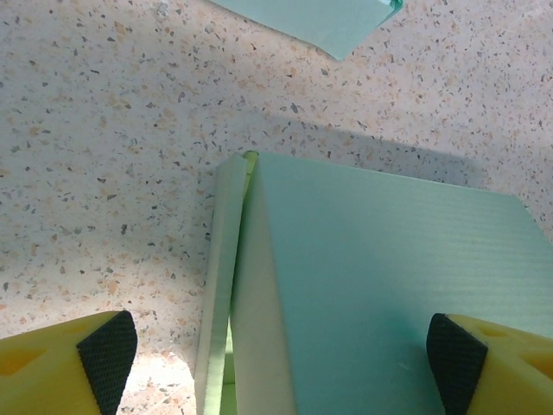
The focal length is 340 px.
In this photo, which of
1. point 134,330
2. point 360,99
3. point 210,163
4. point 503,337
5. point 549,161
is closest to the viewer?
point 503,337

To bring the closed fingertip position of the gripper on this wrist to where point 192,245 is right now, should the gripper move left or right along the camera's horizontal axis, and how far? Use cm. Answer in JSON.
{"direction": "left", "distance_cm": 3.9}

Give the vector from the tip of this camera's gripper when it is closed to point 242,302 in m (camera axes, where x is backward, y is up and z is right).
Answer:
(-0.027, 0.000, -0.013)

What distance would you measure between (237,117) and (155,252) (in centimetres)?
7.1

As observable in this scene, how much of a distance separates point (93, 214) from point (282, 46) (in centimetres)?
11.6

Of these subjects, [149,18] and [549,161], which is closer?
[149,18]

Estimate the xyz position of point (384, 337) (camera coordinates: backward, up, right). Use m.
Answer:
(-0.095, -0.037, 0.031)

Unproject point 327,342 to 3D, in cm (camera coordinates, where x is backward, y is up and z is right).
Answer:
(-8.8, -3.6, 1.4)

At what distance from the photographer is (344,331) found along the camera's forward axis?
3.60 inches

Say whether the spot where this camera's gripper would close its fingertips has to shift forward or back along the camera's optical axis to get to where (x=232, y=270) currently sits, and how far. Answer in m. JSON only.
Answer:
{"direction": "forward", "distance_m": 0.036}

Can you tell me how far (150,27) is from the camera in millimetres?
142

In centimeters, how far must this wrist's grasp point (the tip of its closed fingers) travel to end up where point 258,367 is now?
1.7

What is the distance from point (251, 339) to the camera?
0.356 feet

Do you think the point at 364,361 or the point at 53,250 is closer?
the point at 364,361

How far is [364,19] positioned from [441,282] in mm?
113

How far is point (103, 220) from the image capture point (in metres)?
0.138

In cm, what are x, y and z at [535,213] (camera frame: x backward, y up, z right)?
(-23.5, -0.4, 18.3)

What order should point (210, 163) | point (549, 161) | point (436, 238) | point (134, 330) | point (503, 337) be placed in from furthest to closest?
1. point (549, 161)
2. point (210, 163)
3. point (436, 238)
4. point (134, 330)
5. point (503, 337)

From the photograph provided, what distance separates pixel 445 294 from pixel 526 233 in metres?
0.072

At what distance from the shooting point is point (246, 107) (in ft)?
0.520

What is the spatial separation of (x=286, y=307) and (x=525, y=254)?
11.7cm

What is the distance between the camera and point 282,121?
6.49 inches

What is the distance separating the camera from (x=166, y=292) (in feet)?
0.482

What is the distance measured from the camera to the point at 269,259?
0.101 meters

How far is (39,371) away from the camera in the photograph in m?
0.060

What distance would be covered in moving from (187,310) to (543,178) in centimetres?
25.4
